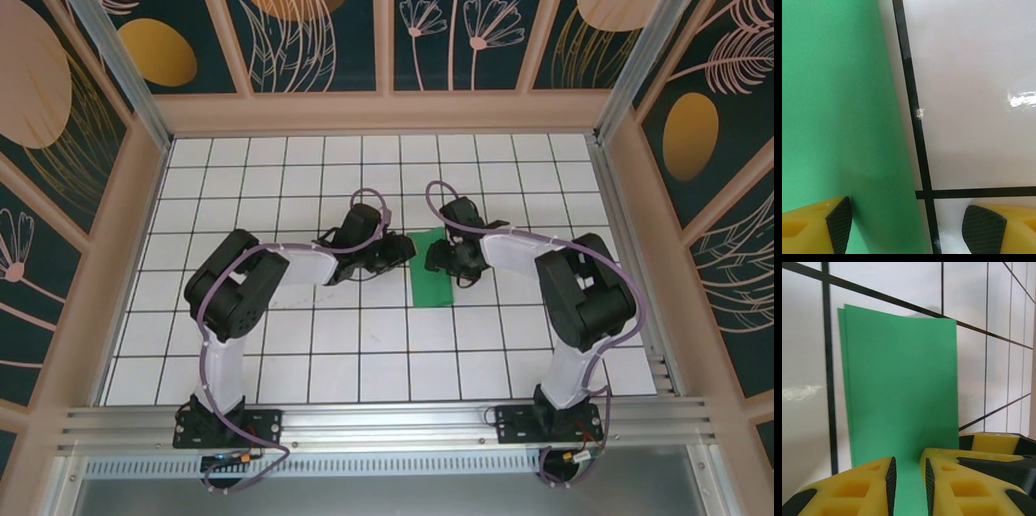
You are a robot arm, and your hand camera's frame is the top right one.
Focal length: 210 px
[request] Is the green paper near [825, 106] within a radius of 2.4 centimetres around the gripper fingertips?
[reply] No.
